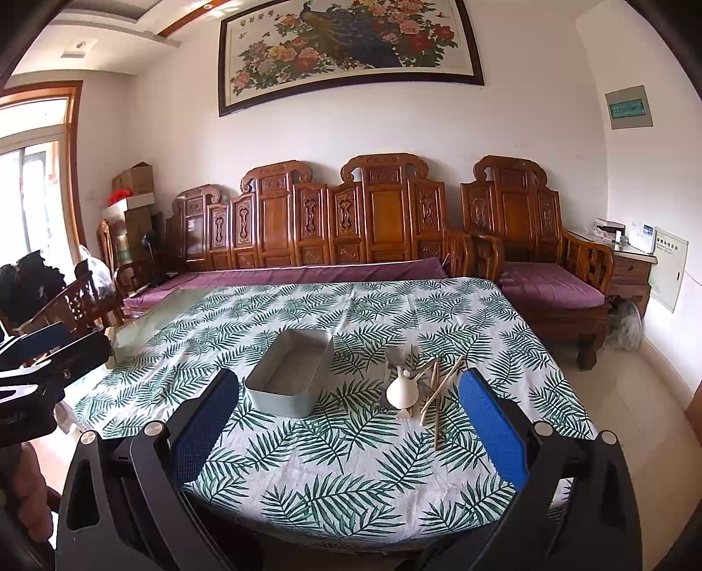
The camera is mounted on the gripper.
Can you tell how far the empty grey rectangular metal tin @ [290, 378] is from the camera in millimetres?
It's about 514 mm away.
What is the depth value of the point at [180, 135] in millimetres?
The camera is 1580 mm from the point at [180, 135].
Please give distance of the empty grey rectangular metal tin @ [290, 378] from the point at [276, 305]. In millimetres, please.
Estimated: 376 mm.
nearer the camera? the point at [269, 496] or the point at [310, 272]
Looks like the point at [269, 496].
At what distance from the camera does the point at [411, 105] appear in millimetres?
I'd say 1313 mm.
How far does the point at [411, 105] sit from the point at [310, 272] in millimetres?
~1199 mm
